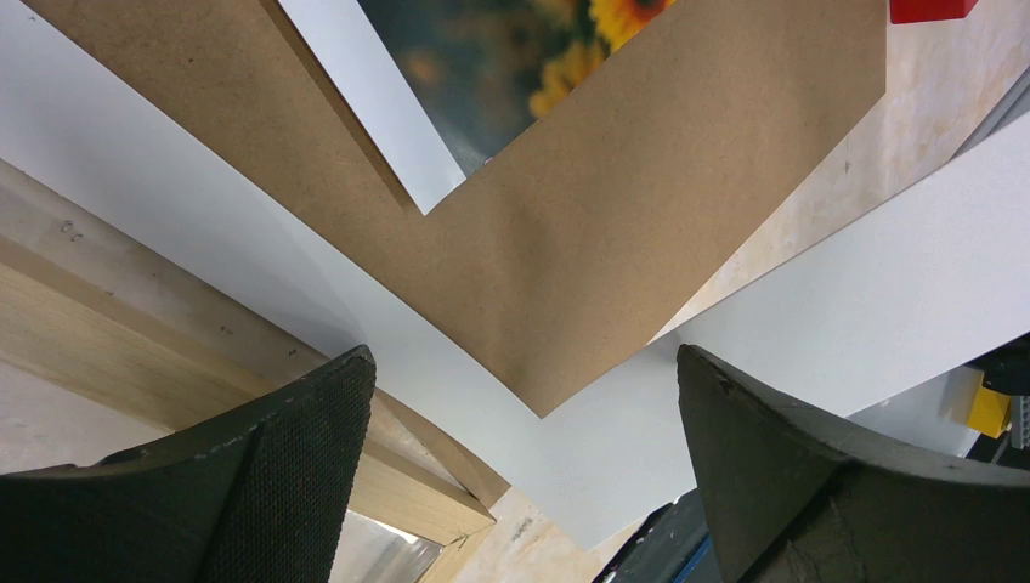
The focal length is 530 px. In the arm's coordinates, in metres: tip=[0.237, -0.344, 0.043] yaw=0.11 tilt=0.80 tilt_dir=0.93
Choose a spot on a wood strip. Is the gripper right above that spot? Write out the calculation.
Wood strip: at (80, 339)
Going straight down, the gripper lands at: (471, 327)
Error right in the picture ≈ -0.096 m
Error up in the picture ≈ 0.023 m (measured in the arm's xy plane; from this camera angle, the point appears below the landing spot)
Picture right, in the arm's axes = (cos(yaw), sin(yaw)) = (cos(0.11), sin(0.11)) = (0.994, 0.110)
Picture up, in the arm's axes = (-sin(yaw), cos(yaw)) = (-0.110, 0.994)
Move = error right × picture right + error up × picture up = -0.096 × (0.994, 0.110) + 0.023 × (-0.110, 0.994) = (-0.098, 0.012) m
New position = tip + move = (0.237, -0.344) + (-0.098, 0.012) = (0.139, -0.332) m
Distance to move = √((-0.098)² + 0.012²) = 0.099 m
Lined up (within 0.02 m)? 0.099 ≥ 0.02, so no
